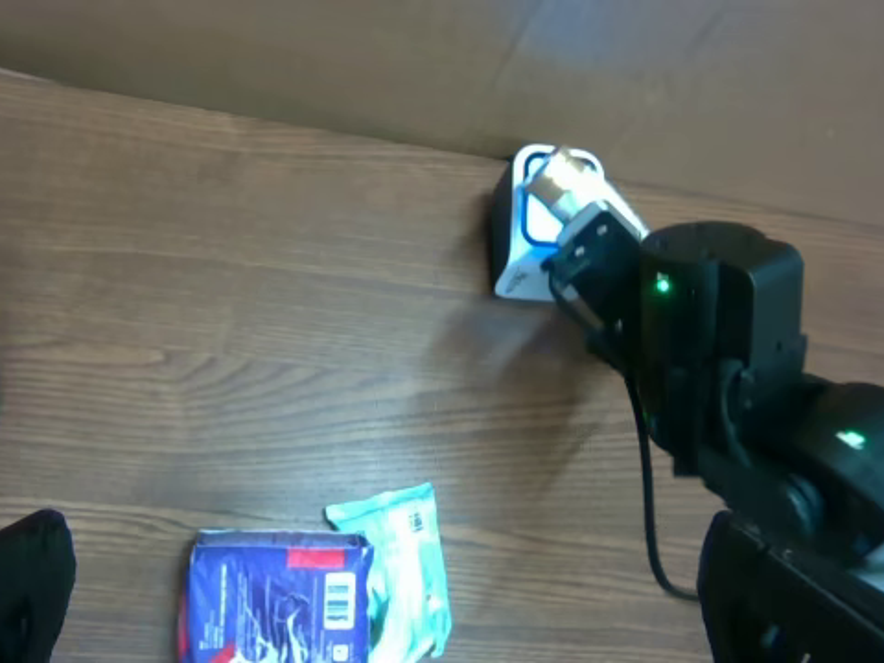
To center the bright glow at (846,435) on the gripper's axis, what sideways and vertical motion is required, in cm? 20.8 right; 8.4 down
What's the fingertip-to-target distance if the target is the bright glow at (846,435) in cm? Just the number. 26.7
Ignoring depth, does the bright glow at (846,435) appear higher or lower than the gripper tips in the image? higher
